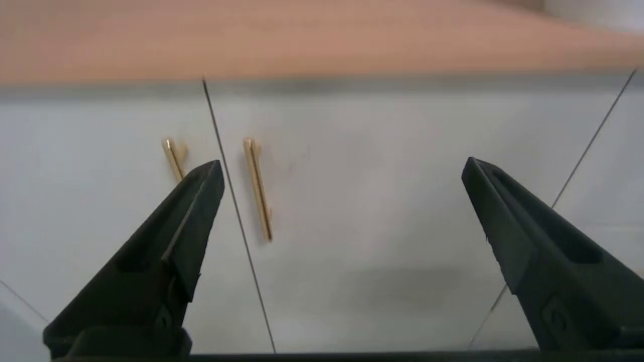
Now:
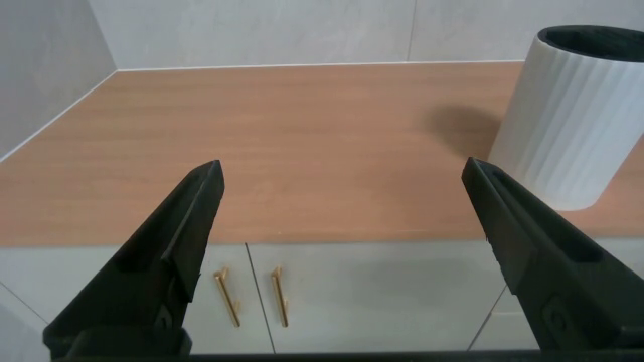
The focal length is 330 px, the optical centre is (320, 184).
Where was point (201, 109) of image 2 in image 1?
out of view
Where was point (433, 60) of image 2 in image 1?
out of view
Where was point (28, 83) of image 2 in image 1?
out of view
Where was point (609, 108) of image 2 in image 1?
out of view
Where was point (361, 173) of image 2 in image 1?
out of view
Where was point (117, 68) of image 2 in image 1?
out of view
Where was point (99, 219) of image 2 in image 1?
out of view
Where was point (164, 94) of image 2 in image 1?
out of view
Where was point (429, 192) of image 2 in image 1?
out of view
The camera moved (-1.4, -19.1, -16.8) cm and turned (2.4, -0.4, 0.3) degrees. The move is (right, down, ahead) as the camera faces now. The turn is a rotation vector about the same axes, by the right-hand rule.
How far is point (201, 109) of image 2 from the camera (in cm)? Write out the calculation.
In image 1: out of view, so can't triangulate
Depth by eye ~ 69.3 cm
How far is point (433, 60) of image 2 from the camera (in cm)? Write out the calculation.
In image 1: out of view, so can't triangulate
Depth by eye ~ 87.8 cm
